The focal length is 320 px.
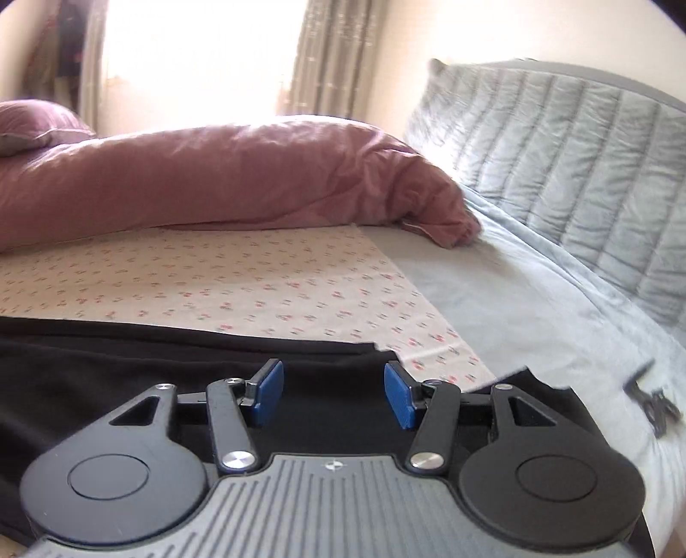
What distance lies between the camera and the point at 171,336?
0.985 feet

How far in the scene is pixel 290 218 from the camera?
2.017 feet

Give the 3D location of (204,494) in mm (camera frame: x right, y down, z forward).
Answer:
(-23, 36, 46)

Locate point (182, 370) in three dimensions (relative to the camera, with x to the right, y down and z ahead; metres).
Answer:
(-0.140, 0.071, 0.268)

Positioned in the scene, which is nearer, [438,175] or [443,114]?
[438,175]

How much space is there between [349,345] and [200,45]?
2425 mm

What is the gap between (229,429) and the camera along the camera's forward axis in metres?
0.068

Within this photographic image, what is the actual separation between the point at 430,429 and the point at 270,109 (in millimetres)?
2473

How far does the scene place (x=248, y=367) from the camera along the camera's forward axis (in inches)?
11.45

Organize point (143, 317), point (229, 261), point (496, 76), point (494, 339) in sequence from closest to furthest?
point (143, 317) < point (494, 339) < point (229, 261) < point (496, 76)

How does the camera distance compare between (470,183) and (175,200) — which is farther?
(470,183)

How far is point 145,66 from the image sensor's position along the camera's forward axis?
1.545 m

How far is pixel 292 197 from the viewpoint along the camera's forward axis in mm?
603

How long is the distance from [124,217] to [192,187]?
136 mm

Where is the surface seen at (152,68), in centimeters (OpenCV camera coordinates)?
(-128.6, -160.7, 158.0)

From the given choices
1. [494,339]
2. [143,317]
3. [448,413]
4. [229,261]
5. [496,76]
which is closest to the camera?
[448,413]

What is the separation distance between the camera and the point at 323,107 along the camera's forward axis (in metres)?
2.039

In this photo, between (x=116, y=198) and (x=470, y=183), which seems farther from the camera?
(x=470, y=183)

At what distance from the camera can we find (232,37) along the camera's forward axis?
1657mm

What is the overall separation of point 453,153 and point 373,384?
1147 millimetres

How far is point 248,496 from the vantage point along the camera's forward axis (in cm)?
4.6

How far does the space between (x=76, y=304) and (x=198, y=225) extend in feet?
0.958

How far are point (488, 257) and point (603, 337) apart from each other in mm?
321
